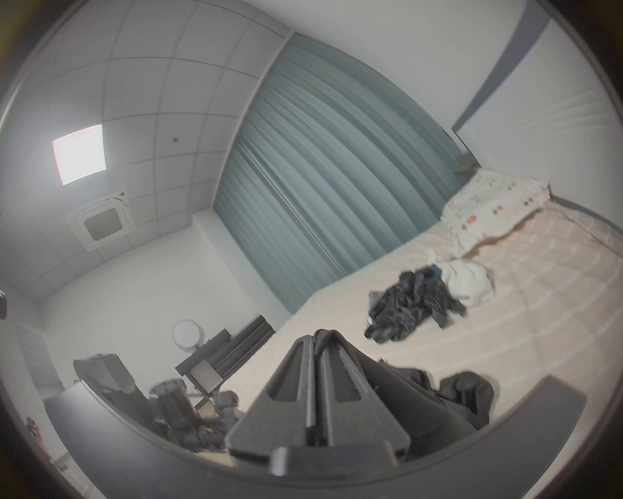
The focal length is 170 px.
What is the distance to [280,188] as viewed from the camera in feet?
6.869

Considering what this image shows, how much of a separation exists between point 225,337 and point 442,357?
287.7 centimetres

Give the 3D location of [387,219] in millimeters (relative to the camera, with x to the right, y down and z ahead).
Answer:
(749, -297, 1541)

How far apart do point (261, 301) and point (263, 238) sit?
1.195 metres

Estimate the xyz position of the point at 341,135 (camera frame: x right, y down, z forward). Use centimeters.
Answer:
(29.7, -112.3, 143.7)

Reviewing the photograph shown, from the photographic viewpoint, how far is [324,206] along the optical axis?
1.863m

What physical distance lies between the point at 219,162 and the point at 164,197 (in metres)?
1.068

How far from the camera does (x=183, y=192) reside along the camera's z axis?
233.8 cm

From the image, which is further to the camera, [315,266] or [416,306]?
[315,266]

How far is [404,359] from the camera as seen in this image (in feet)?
1.230

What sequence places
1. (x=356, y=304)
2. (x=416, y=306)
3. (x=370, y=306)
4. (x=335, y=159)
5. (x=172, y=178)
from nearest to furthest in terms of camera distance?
(x=416, y=306), (x=370, y=306), (x=356, y=304), (x=335, y=159), (x=172, y=178)

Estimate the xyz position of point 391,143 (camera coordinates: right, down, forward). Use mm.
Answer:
(709, -941, 1244)

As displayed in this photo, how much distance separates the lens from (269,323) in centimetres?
287.2

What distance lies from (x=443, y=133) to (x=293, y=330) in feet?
6.733

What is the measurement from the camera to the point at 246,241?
3.007 meters

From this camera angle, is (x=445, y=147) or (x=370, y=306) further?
(x=445, y=147)

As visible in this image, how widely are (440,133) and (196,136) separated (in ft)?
8.976

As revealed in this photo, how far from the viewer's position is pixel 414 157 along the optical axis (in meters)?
1.196

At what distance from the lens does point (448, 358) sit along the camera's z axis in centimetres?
27.7

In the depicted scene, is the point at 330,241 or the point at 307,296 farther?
the point at 307,296

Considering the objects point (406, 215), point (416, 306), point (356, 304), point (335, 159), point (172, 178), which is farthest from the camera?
point (172, 178)

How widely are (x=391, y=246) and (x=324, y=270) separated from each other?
0.940 m

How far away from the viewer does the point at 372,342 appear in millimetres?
543
